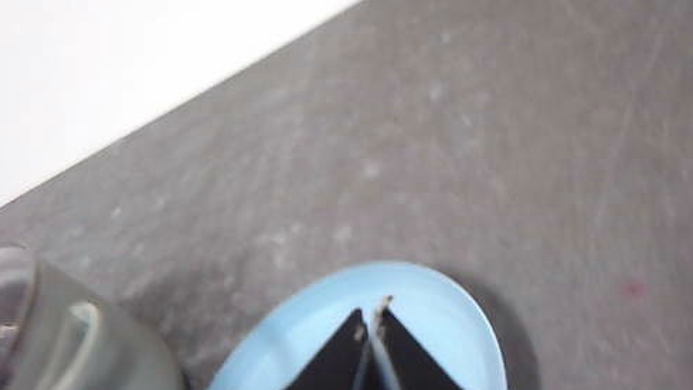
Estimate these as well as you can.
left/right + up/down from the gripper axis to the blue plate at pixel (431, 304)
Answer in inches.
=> The gripper should go 1.4 inches to the right and 4.4 inches down.
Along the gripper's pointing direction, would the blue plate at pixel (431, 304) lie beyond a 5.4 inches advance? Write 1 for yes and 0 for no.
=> 1
